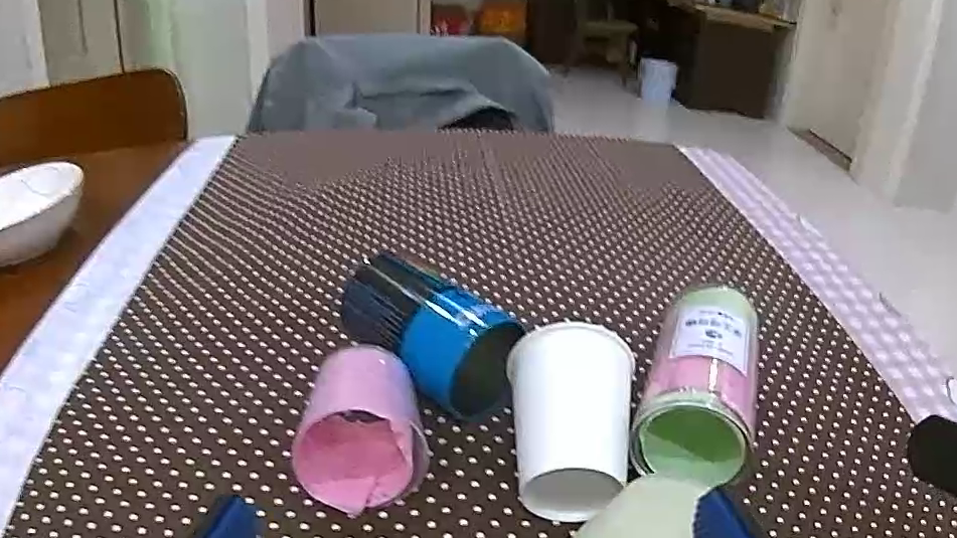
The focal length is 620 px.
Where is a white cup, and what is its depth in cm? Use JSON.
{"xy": [569, 418], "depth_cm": 29.7}
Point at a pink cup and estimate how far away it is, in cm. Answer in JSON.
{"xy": [357, 433], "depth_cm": 30.4}
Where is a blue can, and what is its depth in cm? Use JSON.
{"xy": [438, 333], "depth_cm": 34.1}
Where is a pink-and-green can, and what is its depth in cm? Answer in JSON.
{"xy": [699, 393], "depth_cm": 29.9}
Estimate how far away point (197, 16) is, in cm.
197.3
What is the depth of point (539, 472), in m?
0.286
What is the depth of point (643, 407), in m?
0.318
